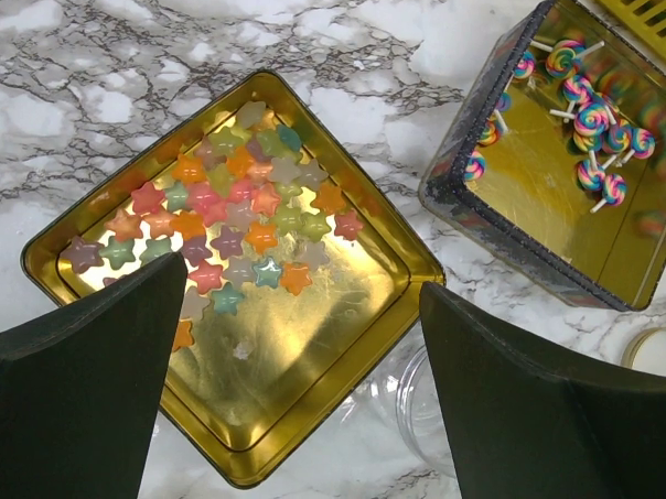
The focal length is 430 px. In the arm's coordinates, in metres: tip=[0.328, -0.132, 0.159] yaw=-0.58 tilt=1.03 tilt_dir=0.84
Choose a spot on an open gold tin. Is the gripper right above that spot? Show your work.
Open gold tin: at (324, 378)
Going straight down, the gripper lands at: (253, 296)
Gap right in the picture ≈ 0.047 m
Gap up in the picture ≈ -0.054 m
Picture right, in the arm's axes = (cos(yaw), sin(yaw)) = (cos(-0.58), sin(-0.58)) = (0.836, -0.548)
Picture up, in the arm's axes = (-sin(yaw), cos(yaw)) = (0.548, 0.836)
Move = gap right · picture right + gap up · picture up = 0.047 · (0.836, -0.548) + (-0.054) · (0.548, 0.836) = (0.010, -0.071) m
Goal = tip + move = (0.328, -0.132) + (0.010, -0.071) = (0.338, -0.203) m
Length of the move = √(0.010² + (-0.071)²) = 0.072 m
Lined up (within 0.02 m)? 0.072 ≥ 0.02, so no
